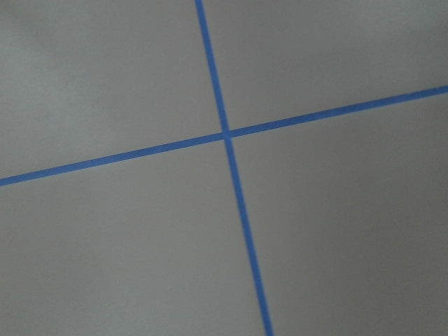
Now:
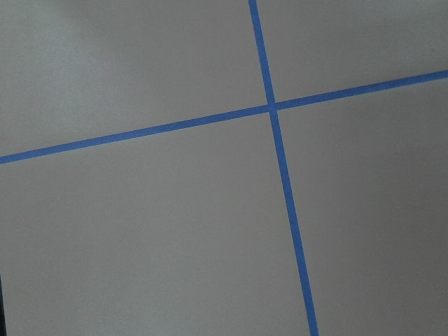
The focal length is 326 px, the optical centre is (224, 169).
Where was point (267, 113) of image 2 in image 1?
[222, 140]
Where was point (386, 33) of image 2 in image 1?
[335, 61]
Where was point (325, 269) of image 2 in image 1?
[280, 294]
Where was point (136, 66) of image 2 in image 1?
[93, 96]
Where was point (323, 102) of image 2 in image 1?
[275, 129]
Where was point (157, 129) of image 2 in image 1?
[115, 157]
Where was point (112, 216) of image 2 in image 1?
[70, 245]
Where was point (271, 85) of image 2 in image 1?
[225, 113]
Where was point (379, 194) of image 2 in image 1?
[330, 219]
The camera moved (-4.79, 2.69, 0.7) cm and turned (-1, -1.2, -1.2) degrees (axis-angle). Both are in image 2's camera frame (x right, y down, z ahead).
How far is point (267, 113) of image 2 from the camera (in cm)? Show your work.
Same point in image 1: (222, 140)
Lens distortion: small
Without the rotation = (222, 140) rotated by (1, 1.2, 1.2) degrees = (229, 134)
Disparity in x = 229 - 267 = -38 px
Pixels from centre = 229 - 224 = 5 px
Depth = (focal length × move right - pixels from centre × move ahead) / disparity = (326 × (-4.79) - 5 × 0.7) / (-38) = (-1561.54 - 3.5) / (-38) = -1565.04 / (-38) = 41.2 cm
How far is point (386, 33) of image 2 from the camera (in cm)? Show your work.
Same point in image 1: (335, 61)
Lens distortion: small
Without the rotation = (335, 61) rotated by (1, 1.2, 1.2) degrees = (346, 56)
Disparity in x = 346 - 386 = -40 px
Pixels from centre = 346 - 224 = 122 px
Depth = (focal length × move right - pixels from centre × move ahead) / disparity = (326 × (-4.79) - 122 × 0.7) / (-40) = (-1561.54 - 85.4) / (-40) = -1646.94 / (-40) = 41.2 cm
